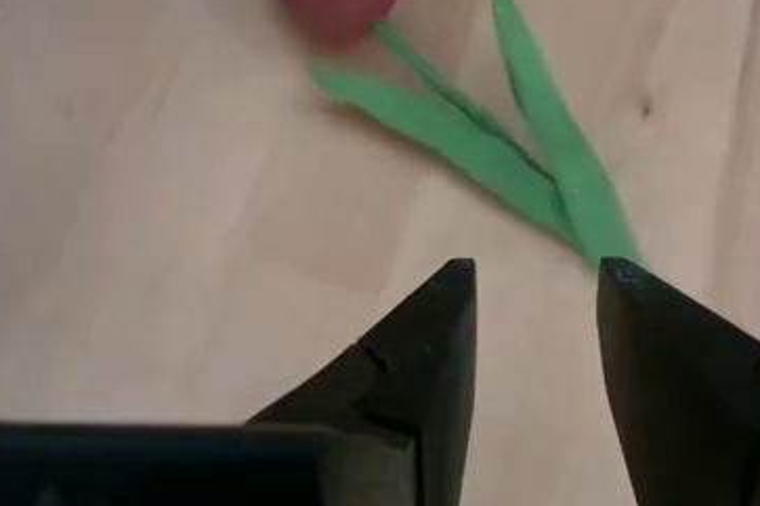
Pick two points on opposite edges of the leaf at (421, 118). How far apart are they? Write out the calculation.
Physical span ~ 8.1 cm
Edge pixels: (344, 70), (560, 206)
Span in the image = sqrt((560 - 344)**2 + (206 - 70)**2) = 255 px
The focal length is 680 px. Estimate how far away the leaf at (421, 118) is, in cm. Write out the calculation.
Distance = focal length * physical span / span in the image = 680 * 8.1 / 255 = 21.6 cm
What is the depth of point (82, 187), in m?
0.201
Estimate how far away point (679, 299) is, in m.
0.087
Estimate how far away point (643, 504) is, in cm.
8.3
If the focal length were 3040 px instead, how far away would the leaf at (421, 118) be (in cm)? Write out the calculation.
Distance = focal length * physical span / span in the image = 3040 * 8.1 / 255 = 96.6 cm
